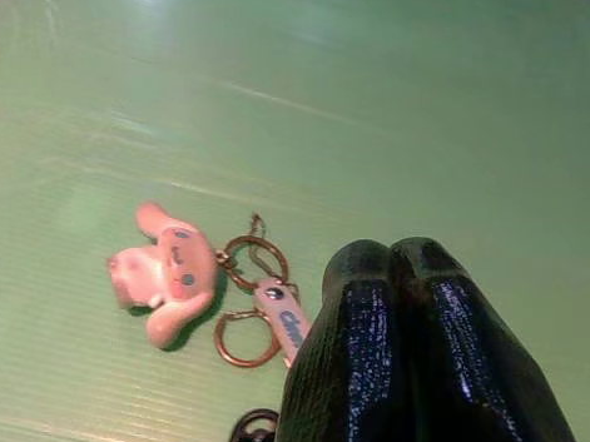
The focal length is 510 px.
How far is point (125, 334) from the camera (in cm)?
17.6
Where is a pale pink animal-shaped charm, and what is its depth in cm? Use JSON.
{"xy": [167, 276], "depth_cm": 18.0}
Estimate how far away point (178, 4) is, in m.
0.292
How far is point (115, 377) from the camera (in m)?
0.167
